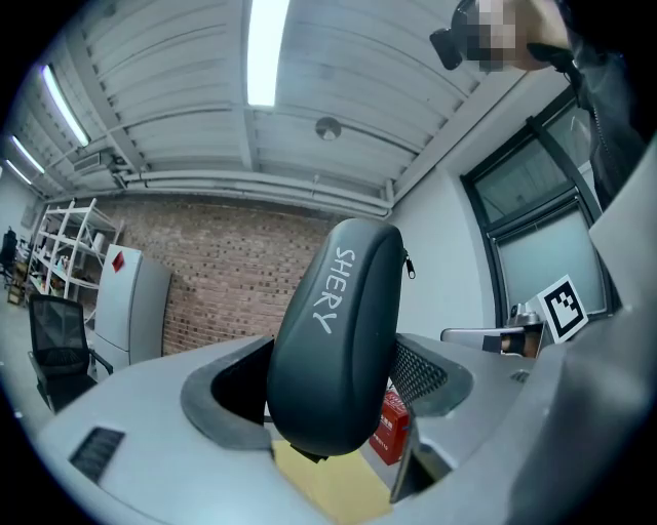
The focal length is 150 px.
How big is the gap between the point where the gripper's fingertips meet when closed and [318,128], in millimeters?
1306

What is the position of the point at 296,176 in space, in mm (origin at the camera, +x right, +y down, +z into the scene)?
(-443, -1063, 1807)

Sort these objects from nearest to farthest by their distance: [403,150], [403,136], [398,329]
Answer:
[403,136], [403,150], [398,329]

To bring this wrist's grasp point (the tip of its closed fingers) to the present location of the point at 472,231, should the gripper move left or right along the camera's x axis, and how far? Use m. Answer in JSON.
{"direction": "right", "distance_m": 1.162}

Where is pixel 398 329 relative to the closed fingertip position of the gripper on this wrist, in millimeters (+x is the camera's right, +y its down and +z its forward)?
(796, 774, 1556)

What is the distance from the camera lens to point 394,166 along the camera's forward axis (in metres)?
1.628

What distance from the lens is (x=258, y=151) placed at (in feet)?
4.868

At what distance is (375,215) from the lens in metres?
1.980

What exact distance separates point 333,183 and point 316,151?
500 mm

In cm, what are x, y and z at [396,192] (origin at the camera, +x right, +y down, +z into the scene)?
(85.3, -88.6, 183.2)

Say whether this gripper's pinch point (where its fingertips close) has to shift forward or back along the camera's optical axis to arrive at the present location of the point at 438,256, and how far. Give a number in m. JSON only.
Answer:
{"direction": "forward", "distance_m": 1.167}

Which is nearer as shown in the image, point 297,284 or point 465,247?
point 465,247

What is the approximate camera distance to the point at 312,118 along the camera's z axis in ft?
3.772

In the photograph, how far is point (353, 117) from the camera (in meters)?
1.121

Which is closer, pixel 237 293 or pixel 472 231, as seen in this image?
pixel 472 231

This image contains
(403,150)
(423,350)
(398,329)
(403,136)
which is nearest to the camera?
(423,350)

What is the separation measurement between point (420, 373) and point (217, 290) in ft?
6.057

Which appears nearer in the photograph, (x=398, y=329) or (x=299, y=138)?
(x=299, y=138)

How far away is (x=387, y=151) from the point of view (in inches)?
56.76

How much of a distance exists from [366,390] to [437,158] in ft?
6.285

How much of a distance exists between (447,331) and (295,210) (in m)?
1.991

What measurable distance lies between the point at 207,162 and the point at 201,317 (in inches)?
75.55

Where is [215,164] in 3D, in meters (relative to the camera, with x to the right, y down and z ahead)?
(-1.511, -1.251, 1.550)

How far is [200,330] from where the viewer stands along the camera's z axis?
123.5 cm

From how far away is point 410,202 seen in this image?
174.9 centimetres

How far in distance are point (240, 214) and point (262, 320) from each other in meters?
1.264

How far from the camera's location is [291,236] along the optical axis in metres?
1.797
